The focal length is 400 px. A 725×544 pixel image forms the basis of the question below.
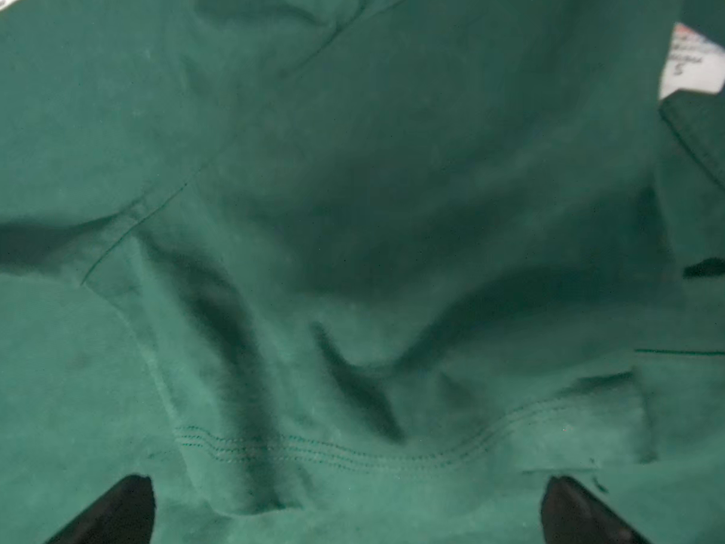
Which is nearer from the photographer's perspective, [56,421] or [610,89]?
[610,89]

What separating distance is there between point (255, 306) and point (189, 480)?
81 millimetres

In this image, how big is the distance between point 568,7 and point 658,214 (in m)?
0.065

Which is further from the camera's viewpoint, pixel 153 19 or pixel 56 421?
pixel 56 421

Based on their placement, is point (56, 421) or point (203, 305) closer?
point (203, 305)

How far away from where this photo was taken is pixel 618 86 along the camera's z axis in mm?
120

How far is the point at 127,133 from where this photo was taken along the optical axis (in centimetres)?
16.0

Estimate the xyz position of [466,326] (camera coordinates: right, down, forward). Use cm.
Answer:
(3.3, 1.6, 12.9)

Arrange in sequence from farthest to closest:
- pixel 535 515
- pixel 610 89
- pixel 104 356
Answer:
1. pixel 104 356
2. pixel 535 515
3. pixel 610 89

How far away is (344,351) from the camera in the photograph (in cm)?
14.3

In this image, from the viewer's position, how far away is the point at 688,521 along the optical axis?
0.141 m

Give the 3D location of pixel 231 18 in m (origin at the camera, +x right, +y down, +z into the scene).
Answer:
(-0.045, -0.082, 0.136)

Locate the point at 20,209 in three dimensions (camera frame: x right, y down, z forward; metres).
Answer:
(-0.148, -0.025, 0.169)

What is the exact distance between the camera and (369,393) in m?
0.136

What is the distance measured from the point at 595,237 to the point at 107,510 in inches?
5.58

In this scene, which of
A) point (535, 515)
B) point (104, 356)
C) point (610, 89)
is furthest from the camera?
point (104, 356)

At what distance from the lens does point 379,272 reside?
0.138m

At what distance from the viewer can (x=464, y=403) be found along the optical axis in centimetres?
12.8

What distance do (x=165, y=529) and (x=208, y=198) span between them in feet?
0.445

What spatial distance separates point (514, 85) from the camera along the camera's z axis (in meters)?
0.126

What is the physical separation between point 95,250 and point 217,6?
102mm

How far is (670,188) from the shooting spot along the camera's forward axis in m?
0.134

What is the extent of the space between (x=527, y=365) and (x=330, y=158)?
0.091 m
